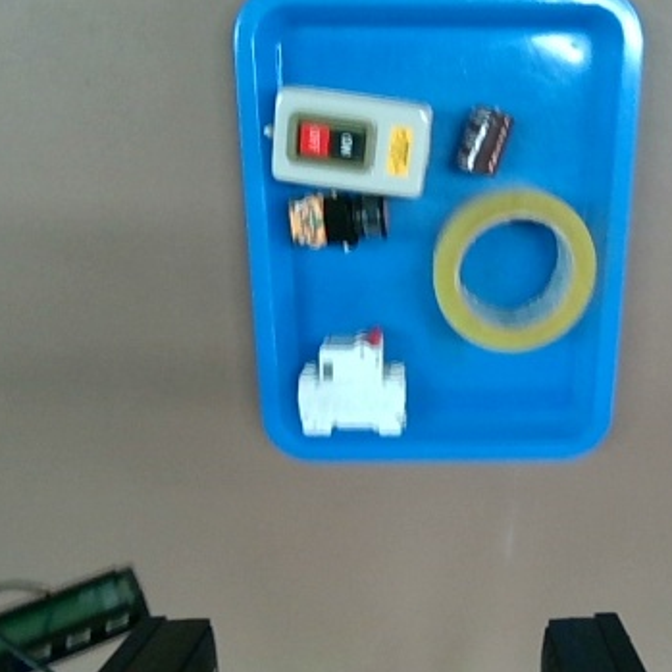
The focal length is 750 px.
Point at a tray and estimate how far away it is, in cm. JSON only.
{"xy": [441, 414], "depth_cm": 58.7}
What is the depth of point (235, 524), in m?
0.63
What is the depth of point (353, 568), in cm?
64.2
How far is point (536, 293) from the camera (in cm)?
56.3
